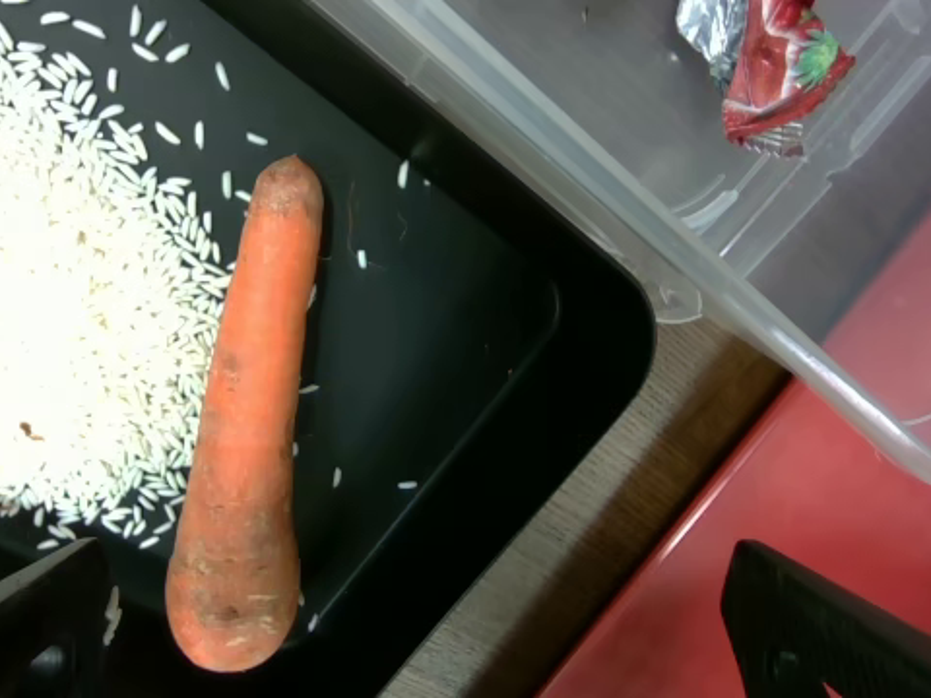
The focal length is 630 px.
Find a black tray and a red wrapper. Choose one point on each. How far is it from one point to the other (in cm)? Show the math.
Black tray: at (481, 342), depth ≈ 19.7 cm
Red wrapper: at (796, 61), depth ≈ 15.7 cm
Offset in the image plane ≈ 10.3 cm
Depth offset = 19.7 − 15.7 = 4.0 cm
Distance = √(offset in the image plane² + depth offset²) = √(10.3² + 4.0²) = 11.0 cm
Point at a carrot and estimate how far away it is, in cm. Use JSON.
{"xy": [231, 590], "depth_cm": 17.0}
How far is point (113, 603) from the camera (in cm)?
20.2
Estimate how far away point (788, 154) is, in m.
0.160
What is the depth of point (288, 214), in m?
0.158
